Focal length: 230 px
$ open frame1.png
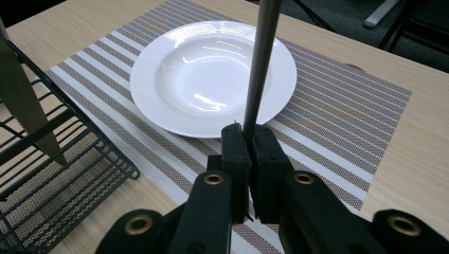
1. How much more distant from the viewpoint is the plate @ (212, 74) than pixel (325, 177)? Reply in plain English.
With pixel (325, 177) set to zero depth, the plate @ (212, 74) sits at 8.2 centimeters.
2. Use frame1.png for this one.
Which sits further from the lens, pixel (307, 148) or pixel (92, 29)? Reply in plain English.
Seen from the camera, of pixel (92, 29) and pixel (307, 148) the further one is pixel (92, 29).
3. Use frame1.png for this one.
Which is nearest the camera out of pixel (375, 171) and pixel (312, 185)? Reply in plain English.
Between pixel (375, 171) and pixel (312, 185), the lens is nearest to pixel (312, 185).
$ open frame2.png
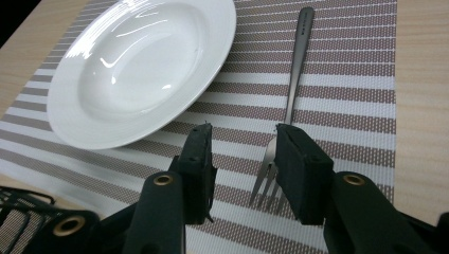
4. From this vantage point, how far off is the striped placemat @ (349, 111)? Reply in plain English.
The z-distance from the camera to the striped placemat @ (349, 111) is 16.1 centimeters.
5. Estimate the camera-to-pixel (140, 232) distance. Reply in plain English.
The estimated depth of pixel (140, 232) from the camera is 5.0 centimeters.
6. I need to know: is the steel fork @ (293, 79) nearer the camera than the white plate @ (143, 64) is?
Yes
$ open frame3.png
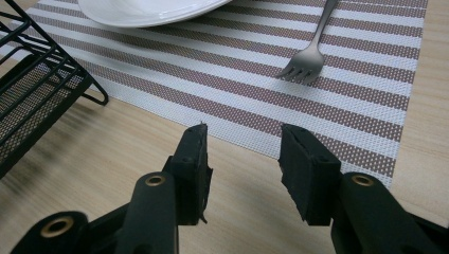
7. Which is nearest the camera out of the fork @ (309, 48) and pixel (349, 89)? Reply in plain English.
Between the fork @ (309, 48) and pixel (349, 89), the one closer to the camera is pixel (349, 89).
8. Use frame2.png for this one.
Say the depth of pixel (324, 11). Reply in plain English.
Pixel (324, 11) is at a depth of 21.1 centimeters.
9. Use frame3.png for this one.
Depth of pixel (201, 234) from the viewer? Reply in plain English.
Pixel (201, 234) has a depth from the camera of 12.3 centimeters.
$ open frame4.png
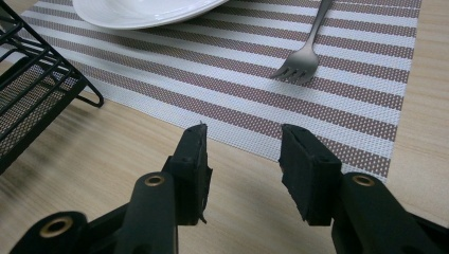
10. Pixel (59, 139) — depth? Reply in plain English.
The z-distance from the camera to pixel (59, 139) is 17.8 centimeters.
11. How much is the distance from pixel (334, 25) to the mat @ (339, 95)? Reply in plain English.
Straight-line distance, pixel (334, 25) to the mat @ (339, 95): 7.4 centimeters.
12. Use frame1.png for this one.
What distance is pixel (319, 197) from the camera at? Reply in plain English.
The estimated depth of pixel (319, 197) from the camera is 6.2 centimeters.
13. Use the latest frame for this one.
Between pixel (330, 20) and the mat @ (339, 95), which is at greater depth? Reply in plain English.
Of pixel (330, 20) and the mat @ (339, 95), the more distant from the viewpoint is pixel (330, 20).
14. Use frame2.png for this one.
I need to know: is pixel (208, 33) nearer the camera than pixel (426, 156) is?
No
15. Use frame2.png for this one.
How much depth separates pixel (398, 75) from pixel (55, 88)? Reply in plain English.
Pixel (55, 88) is farther from the camera than pixel (398, 75) by 8.0 centimeters.
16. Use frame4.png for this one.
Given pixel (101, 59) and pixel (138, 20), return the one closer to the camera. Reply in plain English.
Between pixel (101, 59) and pixel (138, 20), the one that comes first in depth is pixel (138, 20).
